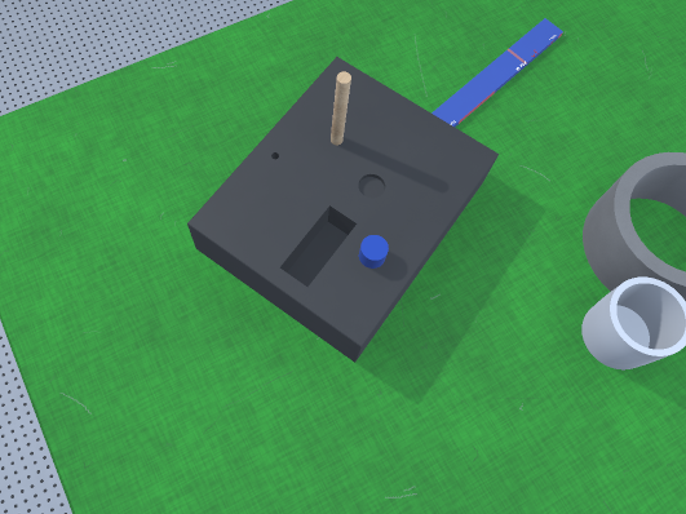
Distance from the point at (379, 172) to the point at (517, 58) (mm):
173
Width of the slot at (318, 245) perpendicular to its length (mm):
21
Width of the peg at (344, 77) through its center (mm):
8
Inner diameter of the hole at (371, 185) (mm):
18
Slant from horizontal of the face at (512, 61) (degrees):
0
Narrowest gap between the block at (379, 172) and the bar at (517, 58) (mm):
11
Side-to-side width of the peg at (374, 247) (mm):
16
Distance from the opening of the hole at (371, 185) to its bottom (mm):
4
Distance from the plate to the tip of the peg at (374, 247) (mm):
13
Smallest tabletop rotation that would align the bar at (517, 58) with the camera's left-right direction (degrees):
44
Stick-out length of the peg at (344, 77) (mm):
66
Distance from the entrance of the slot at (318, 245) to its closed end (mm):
24
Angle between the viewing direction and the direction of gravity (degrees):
22
